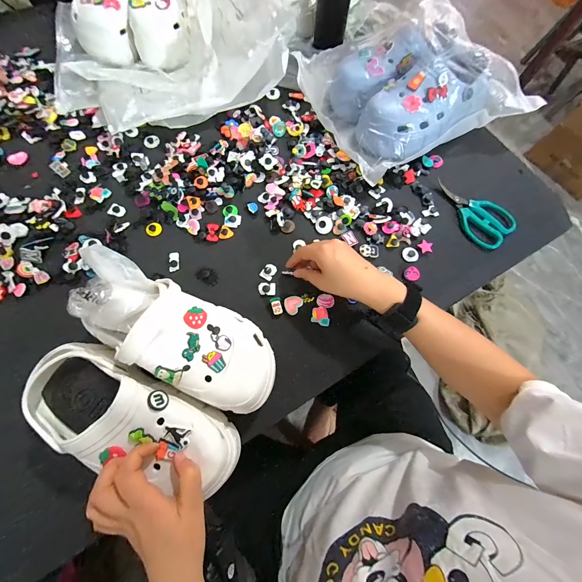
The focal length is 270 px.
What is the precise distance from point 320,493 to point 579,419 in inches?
12.97

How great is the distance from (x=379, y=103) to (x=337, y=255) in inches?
10.89

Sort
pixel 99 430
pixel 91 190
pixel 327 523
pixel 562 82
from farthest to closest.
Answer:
1. pixel 562 82
2. pixel 91 190
3. pixel 327 523
4. pixel 99 430

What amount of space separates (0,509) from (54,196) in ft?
2.11

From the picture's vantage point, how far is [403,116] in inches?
16.98

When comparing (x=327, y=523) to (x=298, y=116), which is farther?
(x=298, y=116)

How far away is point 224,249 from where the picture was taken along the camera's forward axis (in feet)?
1.45

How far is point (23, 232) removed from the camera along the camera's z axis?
43.3cm

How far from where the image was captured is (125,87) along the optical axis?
486 mm

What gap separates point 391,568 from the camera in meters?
0.25

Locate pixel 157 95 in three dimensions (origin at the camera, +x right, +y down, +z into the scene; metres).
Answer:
(-0.233, -0.340, 0.474)

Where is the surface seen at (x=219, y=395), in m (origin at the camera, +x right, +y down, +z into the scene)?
(-0.081, 0.118, 0.308)

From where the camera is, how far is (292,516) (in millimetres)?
423

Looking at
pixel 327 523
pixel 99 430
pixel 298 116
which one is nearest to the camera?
pixel 99 430

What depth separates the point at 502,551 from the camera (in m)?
0.21

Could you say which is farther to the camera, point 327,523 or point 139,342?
point 327,523

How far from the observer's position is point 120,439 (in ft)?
0.92

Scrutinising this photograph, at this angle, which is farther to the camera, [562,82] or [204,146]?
[562,82]

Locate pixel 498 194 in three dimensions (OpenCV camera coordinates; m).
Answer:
(0.405, -0.189, 0.532)

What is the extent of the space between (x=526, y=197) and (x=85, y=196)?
0.79 m

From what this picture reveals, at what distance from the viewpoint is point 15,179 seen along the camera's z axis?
1.534ft

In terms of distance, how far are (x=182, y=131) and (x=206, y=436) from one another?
505 mm

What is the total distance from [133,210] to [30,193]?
17.7 cm
